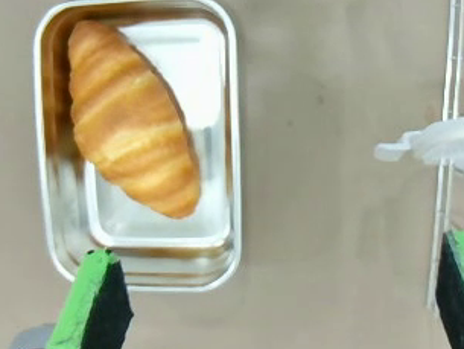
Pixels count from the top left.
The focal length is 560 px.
End to end, the golden croissant @ (128, 121) spans about 131 mm.
A gripper closing on the golden croissant @ (128, 121) needs an opening of about 71 mm.
The distance between the lens and the golden croissant @ (128, 121) is 336 mm.
